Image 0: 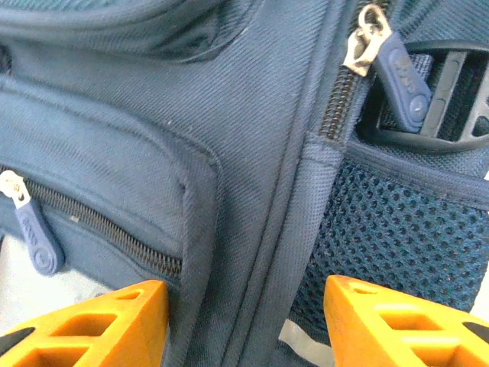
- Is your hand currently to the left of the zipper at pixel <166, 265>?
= no
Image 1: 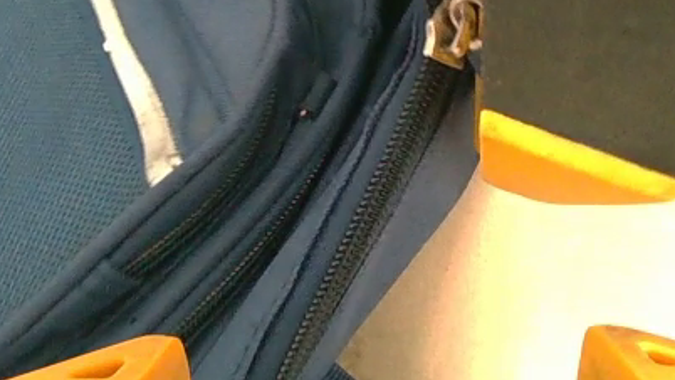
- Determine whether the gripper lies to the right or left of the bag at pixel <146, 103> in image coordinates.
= right
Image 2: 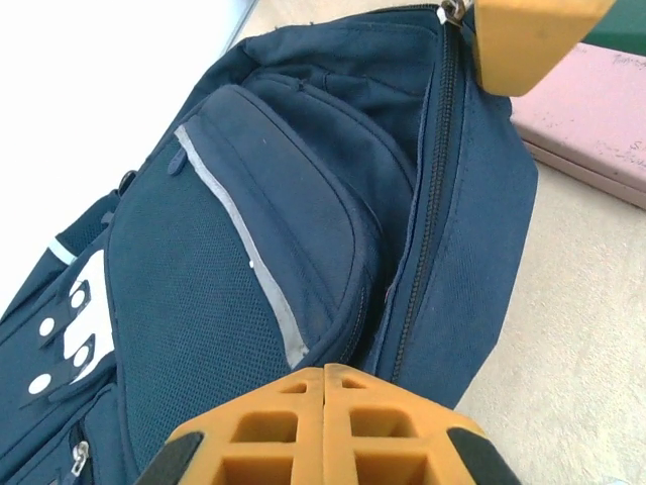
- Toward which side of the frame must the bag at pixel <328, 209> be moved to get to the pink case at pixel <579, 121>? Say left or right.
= right
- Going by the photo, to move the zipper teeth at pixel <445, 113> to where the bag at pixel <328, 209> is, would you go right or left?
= left
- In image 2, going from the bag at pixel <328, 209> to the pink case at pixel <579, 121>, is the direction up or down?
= up
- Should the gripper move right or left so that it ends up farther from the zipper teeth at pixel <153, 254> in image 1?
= right
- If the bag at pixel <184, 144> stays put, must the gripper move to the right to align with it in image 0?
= no
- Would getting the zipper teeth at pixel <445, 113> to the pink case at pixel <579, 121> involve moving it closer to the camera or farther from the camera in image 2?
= farther
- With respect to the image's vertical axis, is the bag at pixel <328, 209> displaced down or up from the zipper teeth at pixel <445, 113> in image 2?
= down
